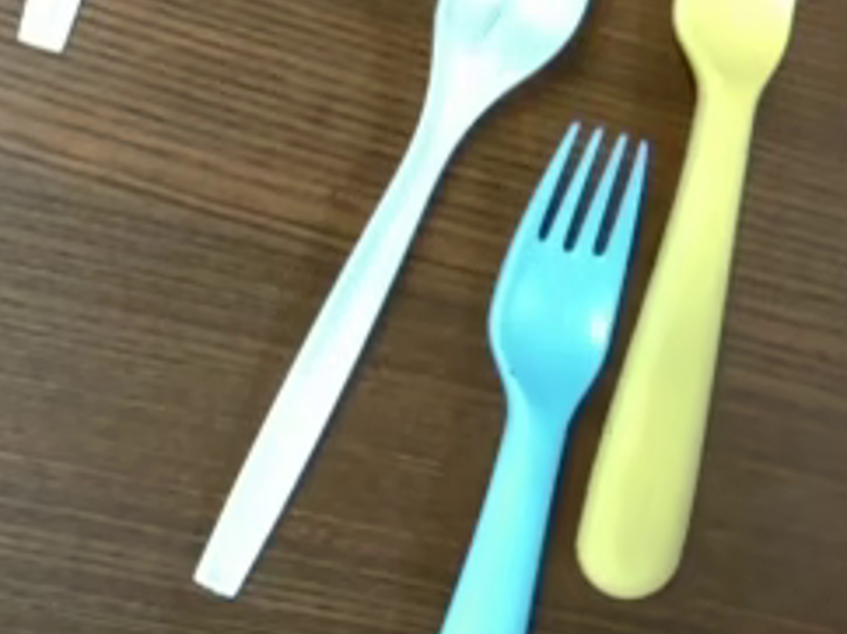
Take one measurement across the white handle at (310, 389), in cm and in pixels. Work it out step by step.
Physical size ≈ 10.3 cm
Edges: (211, 590), (444, 123)
Apparent size = √((444 - 211)² + (590 - 123)²) = 522 px
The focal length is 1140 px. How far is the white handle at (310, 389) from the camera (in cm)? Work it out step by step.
Depth = focal length · physical size / apparent size = 1140 · 10.3 / 522 = 22.5 cm
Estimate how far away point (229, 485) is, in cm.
22.4
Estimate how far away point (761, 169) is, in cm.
23.9
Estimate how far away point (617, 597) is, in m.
0.233
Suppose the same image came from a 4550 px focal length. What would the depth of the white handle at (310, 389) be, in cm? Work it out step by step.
Depth = focal length · physical size / apparent size = 4550 · 10.3 / 522 = 89.8 cm
